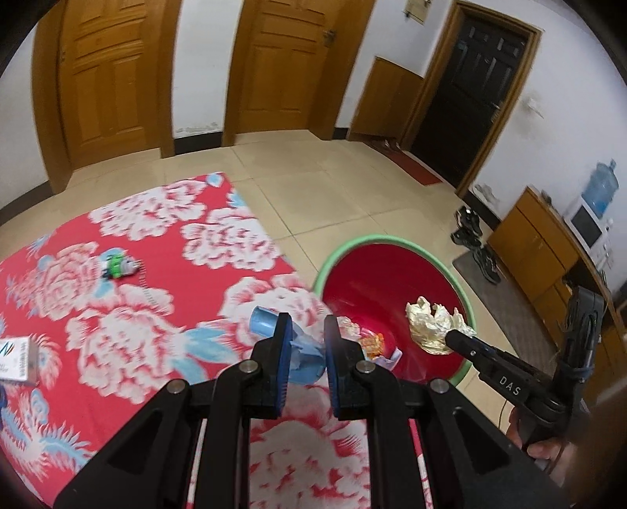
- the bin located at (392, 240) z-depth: 14.1 inches
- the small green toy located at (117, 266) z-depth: 7.5 inches
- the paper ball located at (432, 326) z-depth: 8.1 inches
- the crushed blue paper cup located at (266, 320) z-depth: 5.1 inches
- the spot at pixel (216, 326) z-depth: 7.8 inches
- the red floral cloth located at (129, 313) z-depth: 7.1 inches
